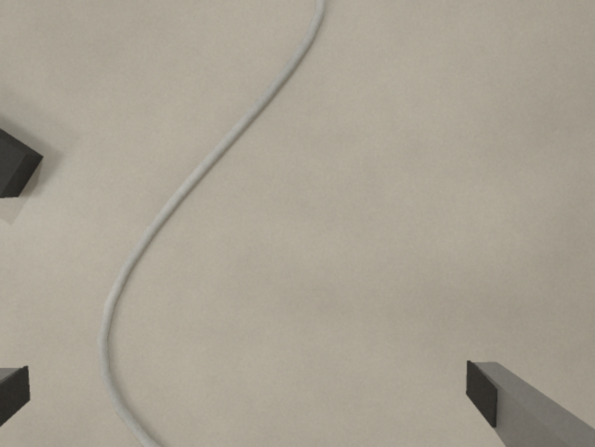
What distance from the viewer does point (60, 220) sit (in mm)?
223

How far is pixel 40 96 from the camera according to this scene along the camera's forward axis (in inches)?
8.60

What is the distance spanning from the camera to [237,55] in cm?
21.9

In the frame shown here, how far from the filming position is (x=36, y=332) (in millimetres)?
226

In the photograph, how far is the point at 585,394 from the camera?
0.234 metres

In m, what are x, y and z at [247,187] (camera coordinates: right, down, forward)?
(-0.021, -0.015, 0.223)

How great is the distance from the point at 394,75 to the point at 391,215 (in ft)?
0.195

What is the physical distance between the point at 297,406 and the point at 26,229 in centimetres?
14.1

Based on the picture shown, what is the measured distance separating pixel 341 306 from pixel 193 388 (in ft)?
0.246

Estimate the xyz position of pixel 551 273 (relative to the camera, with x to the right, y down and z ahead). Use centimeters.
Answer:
(11.2, 2.2, 22.9)

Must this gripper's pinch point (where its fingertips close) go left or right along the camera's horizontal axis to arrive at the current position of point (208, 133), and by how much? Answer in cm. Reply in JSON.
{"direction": "left", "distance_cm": 2.6}

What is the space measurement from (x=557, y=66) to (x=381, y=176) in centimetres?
8.8

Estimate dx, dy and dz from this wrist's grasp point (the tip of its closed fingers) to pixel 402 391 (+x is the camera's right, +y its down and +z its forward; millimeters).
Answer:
(59, 37, 106)

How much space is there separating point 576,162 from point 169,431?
0.215m

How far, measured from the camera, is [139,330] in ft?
0.746

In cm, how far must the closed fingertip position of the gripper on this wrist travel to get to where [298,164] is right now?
11.6

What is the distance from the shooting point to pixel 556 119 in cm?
22.3

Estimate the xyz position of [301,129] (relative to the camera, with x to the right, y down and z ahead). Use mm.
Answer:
(2, -40, 222)

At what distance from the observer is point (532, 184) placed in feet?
0.740

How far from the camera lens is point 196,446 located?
232 millimetres

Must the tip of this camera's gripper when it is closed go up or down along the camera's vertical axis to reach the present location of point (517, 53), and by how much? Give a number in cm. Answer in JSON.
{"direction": "up", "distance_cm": 11.0}

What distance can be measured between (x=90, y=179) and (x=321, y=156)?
3.91 inches
